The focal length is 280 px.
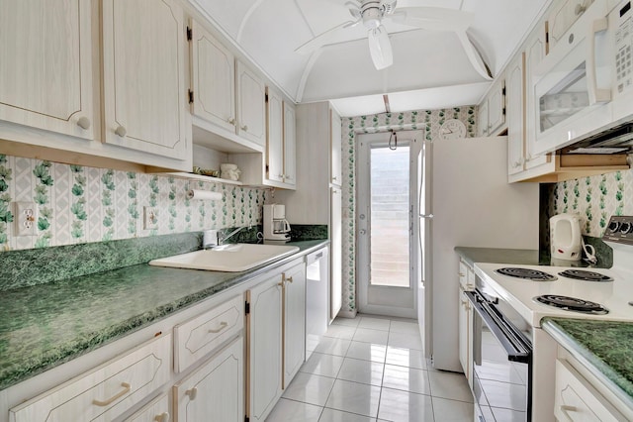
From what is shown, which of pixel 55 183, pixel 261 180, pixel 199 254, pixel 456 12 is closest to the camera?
pixel 55 183

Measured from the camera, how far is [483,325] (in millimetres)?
1340

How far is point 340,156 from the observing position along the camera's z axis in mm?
3238

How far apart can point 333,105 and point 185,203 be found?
179cm

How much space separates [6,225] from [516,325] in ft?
6.04

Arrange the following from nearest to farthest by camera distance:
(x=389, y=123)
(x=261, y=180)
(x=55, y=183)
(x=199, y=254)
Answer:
(x=55, y=183), (x=199, y=254), (x=261, y=180), (x=389, y=123)

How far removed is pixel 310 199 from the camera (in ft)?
9.18

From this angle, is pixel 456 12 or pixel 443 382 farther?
pixel 443 382

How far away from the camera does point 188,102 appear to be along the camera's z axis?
1.45m

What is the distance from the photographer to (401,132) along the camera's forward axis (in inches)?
126

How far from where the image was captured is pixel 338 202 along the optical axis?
3.10 meters

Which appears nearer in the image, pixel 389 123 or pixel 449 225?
pixel 449 225

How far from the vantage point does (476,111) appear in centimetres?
290

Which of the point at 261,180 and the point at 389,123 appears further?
the point at 389,123

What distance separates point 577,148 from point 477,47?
4.51 ft

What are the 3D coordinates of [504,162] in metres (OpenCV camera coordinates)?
(1.35, -0.34, 2.03)

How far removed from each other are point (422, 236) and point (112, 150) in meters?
2.16

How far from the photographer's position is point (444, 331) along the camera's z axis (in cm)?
212

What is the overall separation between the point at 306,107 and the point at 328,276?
5.58 ft

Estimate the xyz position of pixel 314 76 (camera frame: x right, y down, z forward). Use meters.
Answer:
(-0.02, -1.28, 2.71)

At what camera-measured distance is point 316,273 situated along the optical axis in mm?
2387

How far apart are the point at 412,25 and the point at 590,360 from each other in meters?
1.58

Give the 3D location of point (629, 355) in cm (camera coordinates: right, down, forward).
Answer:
(66, 30, 60)
